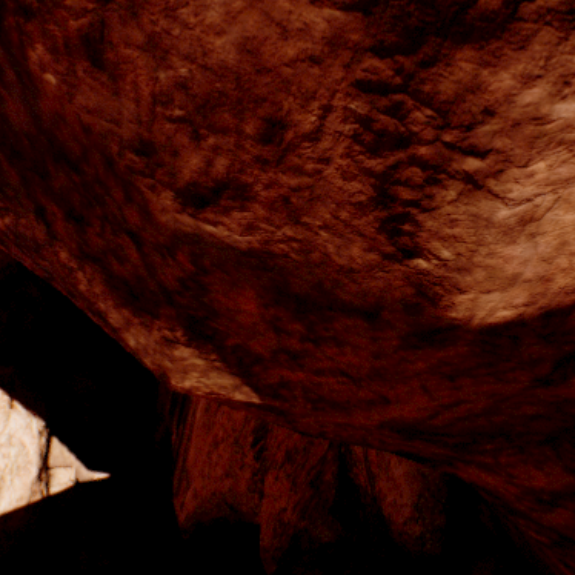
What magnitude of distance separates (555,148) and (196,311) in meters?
1.74

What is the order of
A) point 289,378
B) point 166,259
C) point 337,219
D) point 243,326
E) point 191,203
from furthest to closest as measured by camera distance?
point 289,378
point 243,326
point 166,259
point 191,203
point 337,219

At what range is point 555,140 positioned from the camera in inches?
40.3

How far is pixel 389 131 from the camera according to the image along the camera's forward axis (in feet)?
3.78

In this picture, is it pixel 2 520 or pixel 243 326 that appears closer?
pixel 243 326

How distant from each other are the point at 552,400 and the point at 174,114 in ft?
5.76

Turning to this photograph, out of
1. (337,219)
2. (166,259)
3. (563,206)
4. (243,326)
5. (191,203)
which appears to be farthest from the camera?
(243,326)

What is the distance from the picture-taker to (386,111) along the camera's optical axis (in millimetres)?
1124

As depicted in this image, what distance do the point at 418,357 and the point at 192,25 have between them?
50.0 inches

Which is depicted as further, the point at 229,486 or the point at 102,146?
the point at 229,486

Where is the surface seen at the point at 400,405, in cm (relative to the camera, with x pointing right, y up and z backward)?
(53, -54, -224)

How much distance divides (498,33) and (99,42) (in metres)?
1.05

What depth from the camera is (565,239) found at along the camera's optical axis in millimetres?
1222

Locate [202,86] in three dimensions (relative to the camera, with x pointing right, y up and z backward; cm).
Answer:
(-21, 52, -130)

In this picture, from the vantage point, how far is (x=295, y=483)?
8502 mm

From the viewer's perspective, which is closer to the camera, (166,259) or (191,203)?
(191,203)

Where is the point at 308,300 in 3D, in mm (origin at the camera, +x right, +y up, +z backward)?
(83, -44, -1766)

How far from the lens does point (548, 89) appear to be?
956 millimetres

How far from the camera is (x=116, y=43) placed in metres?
1.36

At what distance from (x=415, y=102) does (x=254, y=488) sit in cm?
904

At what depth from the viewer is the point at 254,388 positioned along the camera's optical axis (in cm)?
280

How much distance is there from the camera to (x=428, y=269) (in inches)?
53.5

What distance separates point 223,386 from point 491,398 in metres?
1.48
